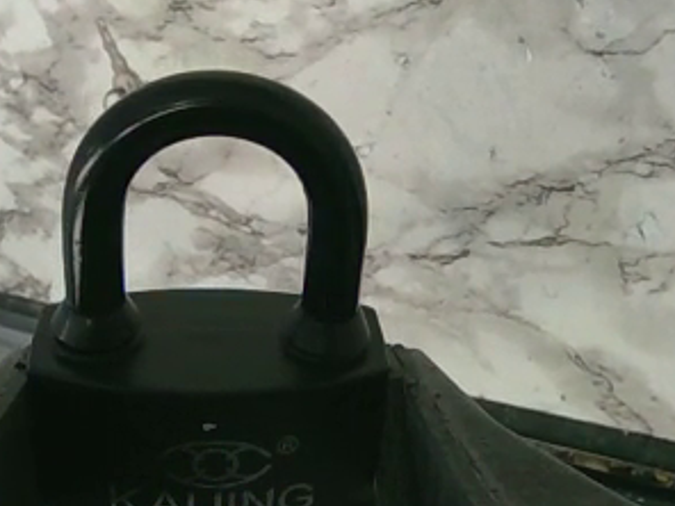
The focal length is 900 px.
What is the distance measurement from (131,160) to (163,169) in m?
0.349

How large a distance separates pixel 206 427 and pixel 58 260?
1.548 feet

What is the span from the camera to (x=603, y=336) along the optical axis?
33.6 centimetres

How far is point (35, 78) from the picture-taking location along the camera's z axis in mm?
488

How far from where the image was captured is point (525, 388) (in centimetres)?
37.2

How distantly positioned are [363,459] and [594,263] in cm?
20.9

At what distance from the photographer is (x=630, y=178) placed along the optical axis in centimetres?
30.1

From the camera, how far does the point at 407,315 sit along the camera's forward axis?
1.290ft

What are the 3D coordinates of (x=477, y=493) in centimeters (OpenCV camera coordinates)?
(1.3, 2.3, 8.8)

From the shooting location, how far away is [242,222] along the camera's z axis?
17.08 inches

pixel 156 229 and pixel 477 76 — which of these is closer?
pixel 477 76

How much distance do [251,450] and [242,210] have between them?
0.307m

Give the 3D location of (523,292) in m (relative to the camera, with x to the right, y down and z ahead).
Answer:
(0.070, 0.015, 0.349)

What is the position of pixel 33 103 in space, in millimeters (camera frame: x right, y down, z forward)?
(-176, -86, 503)

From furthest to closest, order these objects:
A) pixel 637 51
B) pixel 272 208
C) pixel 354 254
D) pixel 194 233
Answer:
pixel 194 233, pixel 272 208, pixel 637 51, pixel 354 254

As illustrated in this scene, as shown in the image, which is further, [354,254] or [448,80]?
[448,80]

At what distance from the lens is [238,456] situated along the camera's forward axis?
128mm

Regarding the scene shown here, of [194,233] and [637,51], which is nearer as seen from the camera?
[637,51]

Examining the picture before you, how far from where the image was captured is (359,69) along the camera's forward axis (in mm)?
347

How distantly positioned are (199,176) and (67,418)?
1.049 ft

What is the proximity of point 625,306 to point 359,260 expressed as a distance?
0.723 ft

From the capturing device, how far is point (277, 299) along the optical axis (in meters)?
0.144

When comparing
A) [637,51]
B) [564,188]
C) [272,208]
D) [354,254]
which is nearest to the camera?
[354,254]
